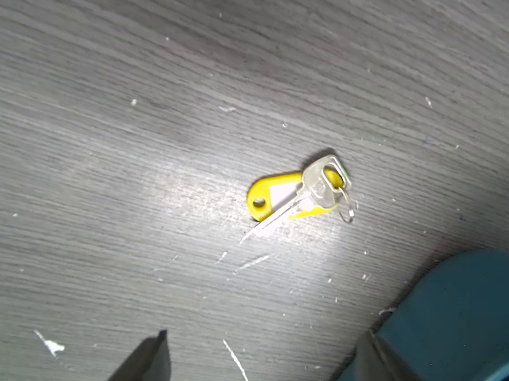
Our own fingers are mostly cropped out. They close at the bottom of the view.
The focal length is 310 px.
Along where the gripper points, the separation between its tips and the yellow tag is 7.2 cm.
Aligning the claw with the yellow tag in the gripper frame takes 0.9 cm right and 1.5 cm up.
